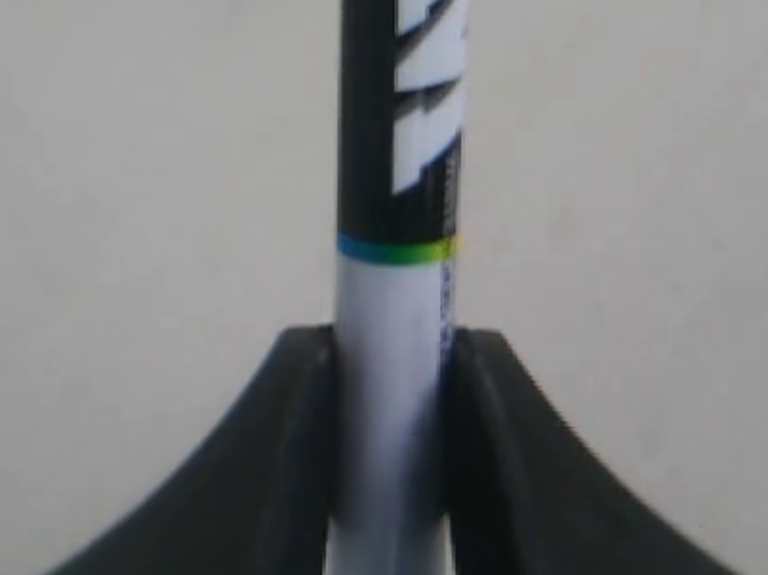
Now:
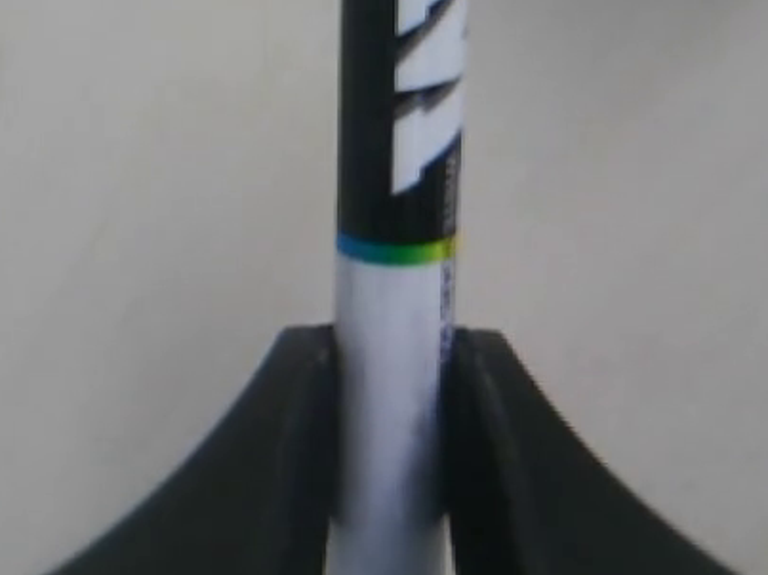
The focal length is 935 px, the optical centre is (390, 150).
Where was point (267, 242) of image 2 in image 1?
[35, 71]
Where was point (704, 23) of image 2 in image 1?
out of view
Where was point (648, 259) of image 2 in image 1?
[286, 80]
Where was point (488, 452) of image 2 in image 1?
on the gripper
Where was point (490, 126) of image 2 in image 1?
out of view
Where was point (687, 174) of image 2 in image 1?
[312, 24]
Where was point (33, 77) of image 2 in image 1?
out of view
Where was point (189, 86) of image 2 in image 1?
out of view
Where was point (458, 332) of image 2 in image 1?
on the gripper
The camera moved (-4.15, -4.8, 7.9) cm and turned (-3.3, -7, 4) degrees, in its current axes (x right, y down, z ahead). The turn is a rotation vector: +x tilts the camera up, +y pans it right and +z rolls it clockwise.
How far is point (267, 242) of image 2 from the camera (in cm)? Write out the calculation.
Match in image 1: (35, 71)
Lens distortion: small
Corrected for the turn = (35, 71) rotated by (3.3, 7, -4) degrees = (153, 41)
Disparity in y = 41 - 242 = -201 px
Pixels from centre = 41 - 150 = -109 px
Depth = (focal length * move down - pixels from centre * move ahead) / disparity = (935 * (-4.8) - (-109) * 7.9) / (-201) = (-4488 - (-861.1)) / (-201) = -3626.9 / (-201) = 18.0 cm
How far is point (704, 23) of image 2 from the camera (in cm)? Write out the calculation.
Match in image 1: out of view, so can't triangulate
Depth by eye: about 15.2 cm
